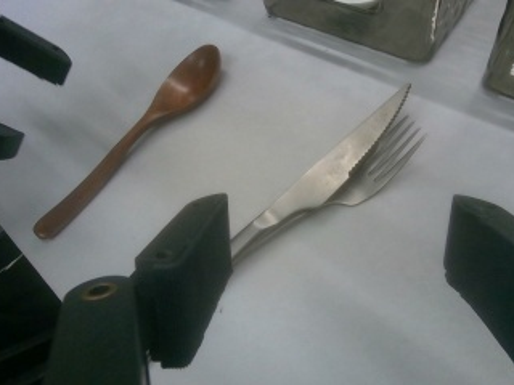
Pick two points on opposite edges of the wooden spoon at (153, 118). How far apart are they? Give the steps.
True size ≈ 17.9 cm
Edges: (38, 235), (219, 53)
Size in pixels = √((219 − 38)² + (235 − 53)²) = 257 px
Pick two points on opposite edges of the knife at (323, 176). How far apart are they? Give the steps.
True size ≈ 2.0 cm
Edges: (313, 165), (336, 190)
Size in pixels = √((336 − 313)² + (190 − 165)²) = 34 px
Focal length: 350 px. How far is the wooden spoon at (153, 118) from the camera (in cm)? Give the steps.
Distance from the camera = focal length × true size ÷ size in pixels = 350 × 17.9 ÷ 257 = 24.4 cm
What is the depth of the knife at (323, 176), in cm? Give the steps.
Distance from the camera = focal length × true size ÷ size in pixels = 350 × 2.0 ÷ 34 = 20.6 cm
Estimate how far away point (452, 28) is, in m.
0.250
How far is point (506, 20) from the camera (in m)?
0.182
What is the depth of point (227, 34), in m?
0.301
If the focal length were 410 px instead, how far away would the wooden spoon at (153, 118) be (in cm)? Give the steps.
Distance from the camera = focal length × true size ÷ size in pixels = 410 × 17.9 ÷ 257 = 28.6 cm
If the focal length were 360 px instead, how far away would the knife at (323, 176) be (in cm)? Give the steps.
Distance from the camera = focal length × true size ÷ size in pixels = 360 × 2.0 ÷ 34 = 21.2 cm
